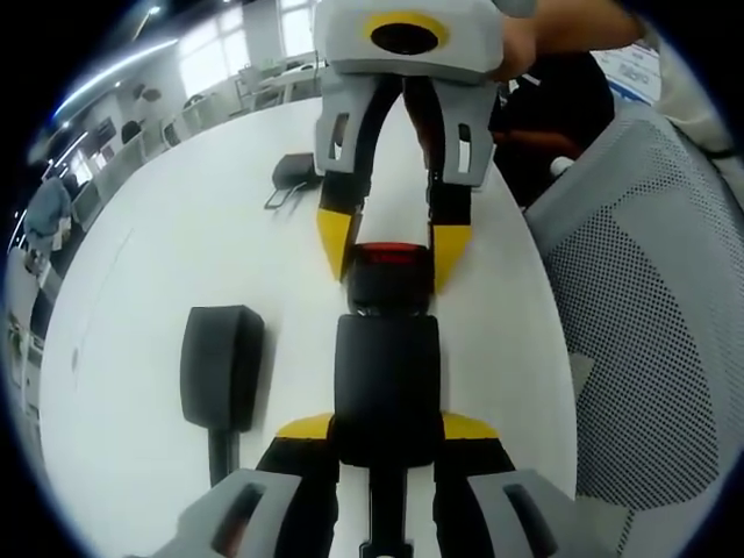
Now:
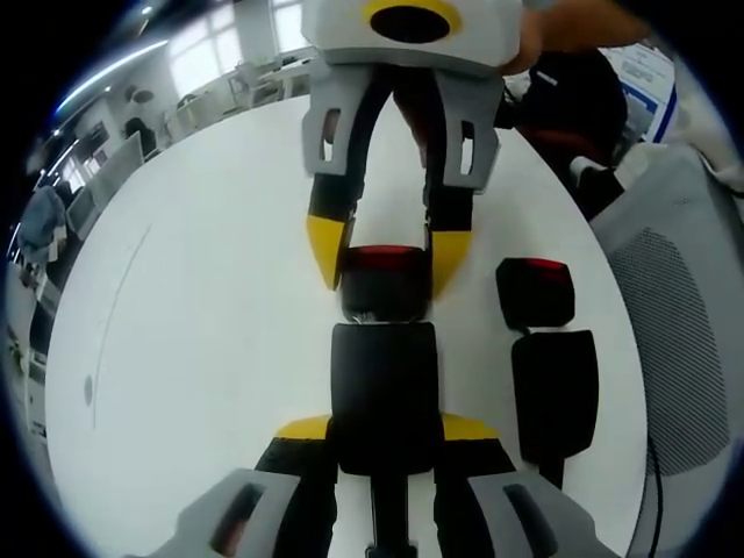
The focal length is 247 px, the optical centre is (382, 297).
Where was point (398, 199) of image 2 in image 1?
[301, 197]
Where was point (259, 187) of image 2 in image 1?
[210, 192]
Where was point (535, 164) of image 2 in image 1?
hidden
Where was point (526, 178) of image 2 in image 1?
hidden
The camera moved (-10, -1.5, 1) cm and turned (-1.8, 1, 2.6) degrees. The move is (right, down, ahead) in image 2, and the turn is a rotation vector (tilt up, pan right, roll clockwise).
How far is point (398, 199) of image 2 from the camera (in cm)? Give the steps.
In image 1: (301, 197)
Lens distortion: too large to triangulate
Depth ≈ 20.3 cm
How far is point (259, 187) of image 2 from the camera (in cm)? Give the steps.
In image 1: (210, 192)
Lens distortion: too large to triangulate
Depth ≈ 22.5 cm
